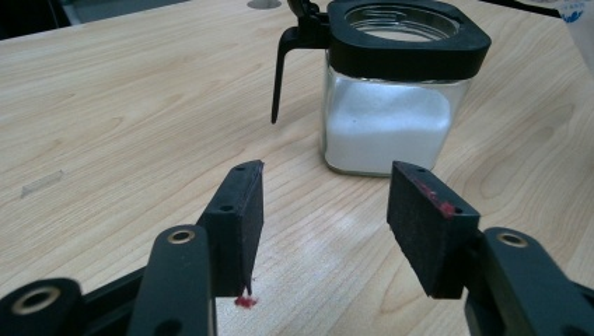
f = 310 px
<question>Is the point at <73, 144> more in the foreground than the point at <266, 269>? Yes or no?</question>
<answer>no</answer>
<question>From this vantage point, how far off is the jar located at <388, 105>? (in centimeters) Use a full sentence.</question>
<answer>The z-distance from the camera to the jar located at <388, 105> is 16 cm.</answer>
<question>Of the point at <51, 111> and the point at <367, 80>, which has the smaller depth? Use a full sentence.</question>
<answer>Of the point at <367, 80> and the point at <51, 111>, the one nearer the lens is the point at <367, 80>.</answer>
<question>I need to know which is nearer the camera, the point at <547, 238> or the point at <23, 95>. Use a full sentence.</question>
<answer>Comparing how far the point at <547, 238> and the point at <23, 95> are from the camera, the nearer is the point at <547, 238>.</answer>
<question>how far between the point at <23, 95> and the jar located at <388, 105>
(in centimeters) Use a full sentence.</question>
<answer>A straight line from the point at <23, 95> to the jar located at <388, 105> would be 29 cm long.</answer>
<question>What's the distance from my viewpoint to the point at <84, 56>? (in centimeters) Use a full sentence.</question>
<answer>The z-distance from the camera to the point at <84, 56> is 31 cm.</answer>
<question>how far the point at <73, 144> from the point at <547, 238>
(in centimeters) Use a full sentence.</question>
<answer>Between the point at <73, 144> and the point at <547, 238>, the distance is 29 cm.</answer>
<question>Checking: how far is the point at <266, 269> from the point at <51, 111>? (in centimeters) Use a full sentence.</question>
<answer>Taking depth into account, the point at <266, 269> and the point at <51, 111> are 22 cm apart.</answer>
